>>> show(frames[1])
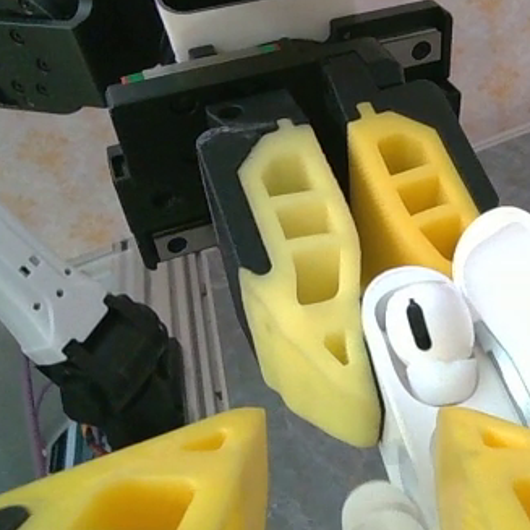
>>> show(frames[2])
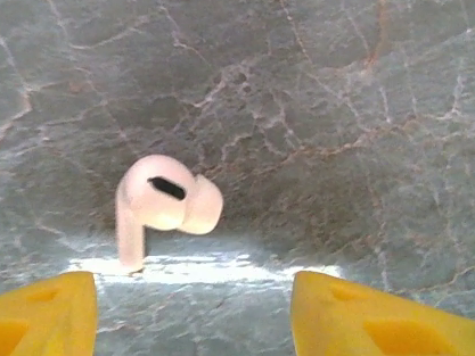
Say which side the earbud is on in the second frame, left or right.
Left.

